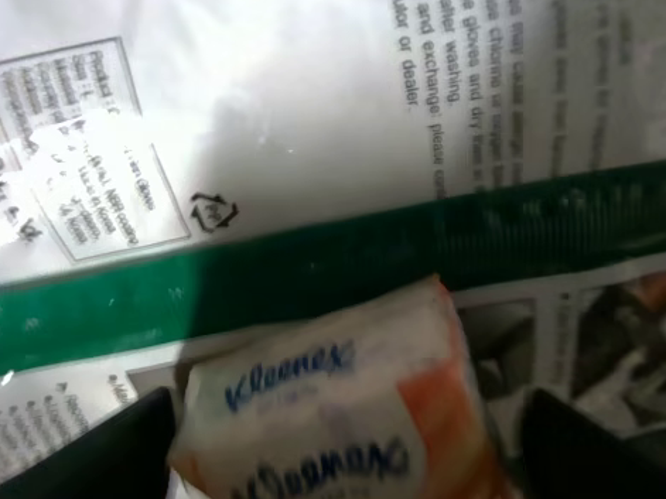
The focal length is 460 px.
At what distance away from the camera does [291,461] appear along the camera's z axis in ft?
0.242

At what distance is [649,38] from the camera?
74 millimetres

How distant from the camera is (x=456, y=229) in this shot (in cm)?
8.6

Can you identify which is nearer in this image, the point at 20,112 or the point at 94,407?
the point at 20,112

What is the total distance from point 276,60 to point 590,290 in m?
0.076

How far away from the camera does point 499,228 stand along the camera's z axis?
86mm

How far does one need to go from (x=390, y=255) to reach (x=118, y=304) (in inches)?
2.10

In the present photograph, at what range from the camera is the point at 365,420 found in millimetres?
72

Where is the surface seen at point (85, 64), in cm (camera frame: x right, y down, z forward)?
(-3.9, -2.9, 7.3)

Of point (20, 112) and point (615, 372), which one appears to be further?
point (615, 372)

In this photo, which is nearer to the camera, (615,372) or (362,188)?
(362,188)

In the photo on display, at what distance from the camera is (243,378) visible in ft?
0.272

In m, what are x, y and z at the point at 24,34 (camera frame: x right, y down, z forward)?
(-0.048, -0.033, 0.072)

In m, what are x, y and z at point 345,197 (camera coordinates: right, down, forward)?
(0.002, -0.009, 0.083)

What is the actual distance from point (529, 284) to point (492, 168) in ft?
0.087

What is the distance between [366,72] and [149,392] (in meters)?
0.072

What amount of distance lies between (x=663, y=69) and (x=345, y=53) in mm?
54

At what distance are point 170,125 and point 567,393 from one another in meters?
0.103

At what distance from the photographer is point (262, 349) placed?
8.8 cm

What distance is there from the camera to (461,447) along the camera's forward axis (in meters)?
0.073

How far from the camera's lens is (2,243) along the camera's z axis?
83 mm
